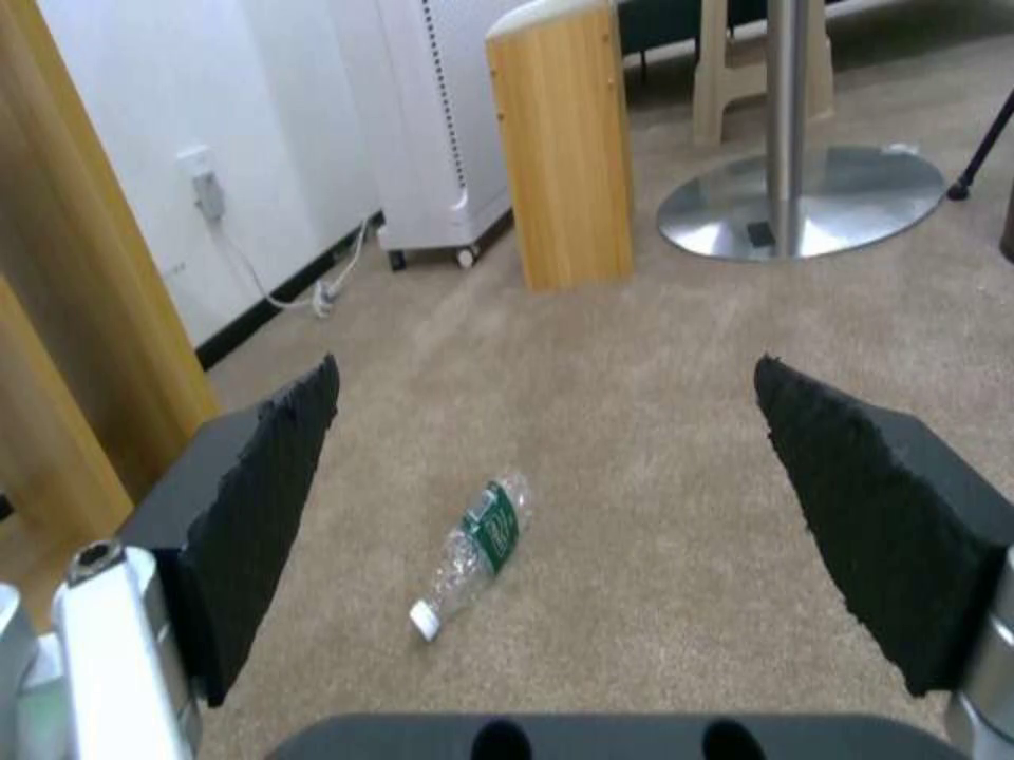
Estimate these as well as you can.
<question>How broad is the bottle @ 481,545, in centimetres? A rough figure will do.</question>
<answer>7 centimetres</answer>
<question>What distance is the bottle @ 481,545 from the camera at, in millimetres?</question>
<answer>569 millimetres</answer>
